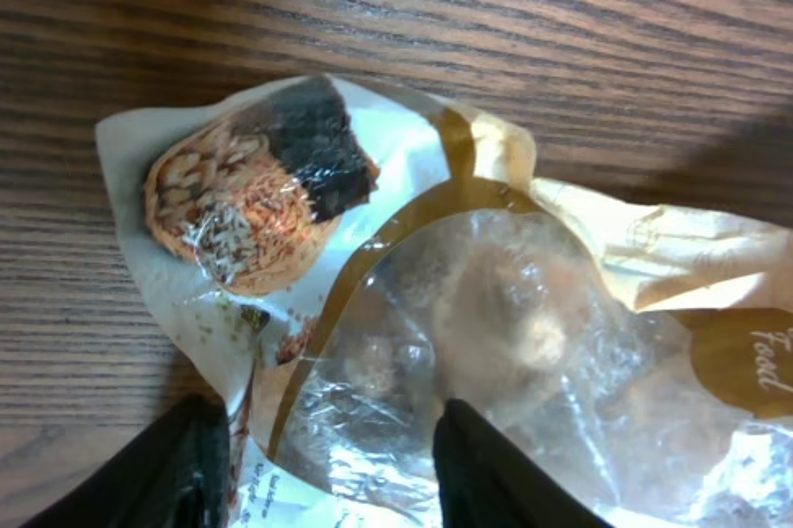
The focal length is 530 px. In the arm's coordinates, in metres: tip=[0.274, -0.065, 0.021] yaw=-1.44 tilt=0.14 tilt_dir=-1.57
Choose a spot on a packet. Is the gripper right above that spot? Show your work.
Packet: pixel (378, 276)
Going straight down, the gripper lands at: (322, 423)
Error right in the image ≈ 0.011 m
Error up in the image ≈ 0.027 m
Image right, in the arm's axes = (cos(yaw), sin(yaw)) = (cos(-1.44), sin(-1.44)) = (0.130, -0.991)
Image up, in the arm's axes = (-sin(yaw), cos(yaw)) = (0.991, 0.130)
Move = error right × image right + error up × image up = 0.011 × (0.130, -0.991) + 0.027 × (0.991, 0.130) = (0.028, -0.007) m
New position = tip + move = (0.274, -0.065) + (0.028, -0.007) = (0.302, -0.072) m
Length of the move = √(0.028² + (-0.007)²) = 0.029 m
Lined up (within 0.02 m)? 0.029 ≥ 0.02, so no
